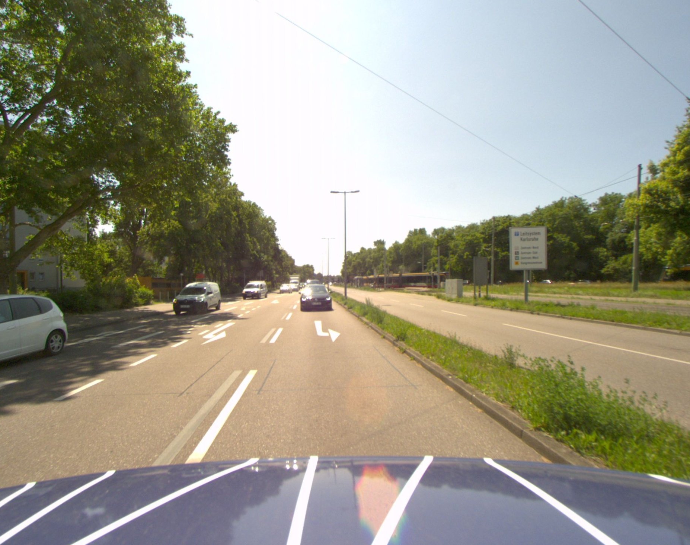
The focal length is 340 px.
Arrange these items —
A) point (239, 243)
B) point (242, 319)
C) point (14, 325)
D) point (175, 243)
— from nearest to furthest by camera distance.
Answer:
point (14, 325), point (242, 319), point (175, 243), point (239, 243)

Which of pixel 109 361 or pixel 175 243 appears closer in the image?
pixel 109 361

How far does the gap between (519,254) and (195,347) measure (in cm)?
1786

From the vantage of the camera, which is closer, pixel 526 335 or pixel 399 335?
pixel 399 335

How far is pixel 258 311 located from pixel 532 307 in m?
14.9

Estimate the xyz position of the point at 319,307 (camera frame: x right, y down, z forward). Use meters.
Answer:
(-1.49, 1.94, 18.31)

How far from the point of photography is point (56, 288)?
44129mm

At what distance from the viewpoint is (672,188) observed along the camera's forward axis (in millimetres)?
27051

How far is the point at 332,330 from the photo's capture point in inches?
456

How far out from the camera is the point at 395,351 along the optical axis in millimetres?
7799

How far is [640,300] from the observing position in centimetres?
2519

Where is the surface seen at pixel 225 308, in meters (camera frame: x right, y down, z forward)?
(-8.43, 2.49, 22.79)

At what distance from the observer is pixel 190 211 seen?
33957 millimetres

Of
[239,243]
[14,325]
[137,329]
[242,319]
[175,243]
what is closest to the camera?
[14,325]

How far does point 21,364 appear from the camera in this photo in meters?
7.06

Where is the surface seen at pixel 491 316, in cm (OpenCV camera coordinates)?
(688, 211, 1684)

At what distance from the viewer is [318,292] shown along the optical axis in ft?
70.2

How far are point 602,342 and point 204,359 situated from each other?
34.2 ft

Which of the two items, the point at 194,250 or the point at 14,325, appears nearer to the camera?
the point at 14,325

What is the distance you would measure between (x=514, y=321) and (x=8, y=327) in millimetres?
16269

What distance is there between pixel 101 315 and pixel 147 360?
12605mm

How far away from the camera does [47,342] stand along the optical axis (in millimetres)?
7137

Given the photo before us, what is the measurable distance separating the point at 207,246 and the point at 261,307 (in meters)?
21.7
